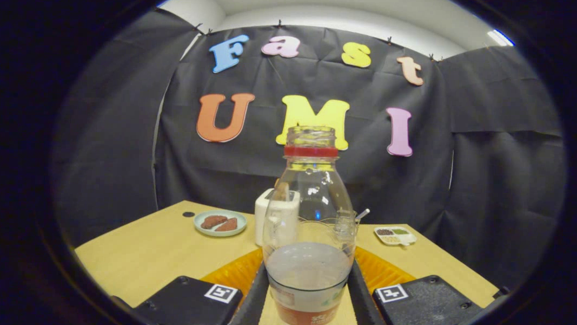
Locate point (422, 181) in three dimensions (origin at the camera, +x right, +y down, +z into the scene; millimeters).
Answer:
(728, 106, 768)

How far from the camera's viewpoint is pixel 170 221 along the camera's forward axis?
0.54 metres

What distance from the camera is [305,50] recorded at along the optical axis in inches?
33.77

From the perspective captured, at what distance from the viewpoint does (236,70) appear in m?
0.88

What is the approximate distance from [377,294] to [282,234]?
0.06 m

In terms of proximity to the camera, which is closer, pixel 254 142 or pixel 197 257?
pixel 197 257

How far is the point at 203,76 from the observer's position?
2.942 ft

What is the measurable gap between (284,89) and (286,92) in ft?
0.10

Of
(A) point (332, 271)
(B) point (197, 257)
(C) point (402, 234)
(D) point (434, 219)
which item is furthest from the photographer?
(D) point (434, 219)

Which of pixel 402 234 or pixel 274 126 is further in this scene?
pixel 274 126

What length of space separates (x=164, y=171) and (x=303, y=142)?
1.10m

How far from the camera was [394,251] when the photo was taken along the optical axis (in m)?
0.42

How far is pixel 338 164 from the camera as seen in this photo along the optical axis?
2.644 feet

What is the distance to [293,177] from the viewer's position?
96 millimetres

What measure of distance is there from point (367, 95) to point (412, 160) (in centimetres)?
46.9

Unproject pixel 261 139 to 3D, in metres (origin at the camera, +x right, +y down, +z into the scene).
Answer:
(-0.132, -0.128, 0.847)

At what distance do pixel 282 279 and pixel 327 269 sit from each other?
29mm

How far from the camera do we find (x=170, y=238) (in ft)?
1.38

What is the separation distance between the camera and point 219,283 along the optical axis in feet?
0.25

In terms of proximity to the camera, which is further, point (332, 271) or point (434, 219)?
point (434, 219)

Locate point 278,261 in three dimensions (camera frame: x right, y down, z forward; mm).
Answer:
(-8, 65, 87)

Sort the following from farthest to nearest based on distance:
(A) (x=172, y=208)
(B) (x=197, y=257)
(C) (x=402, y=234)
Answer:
(A) (x=172, y=208)
(C) (x=402, y=234)
(B) (x=197, y=257)

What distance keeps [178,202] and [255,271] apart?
1.02 metres
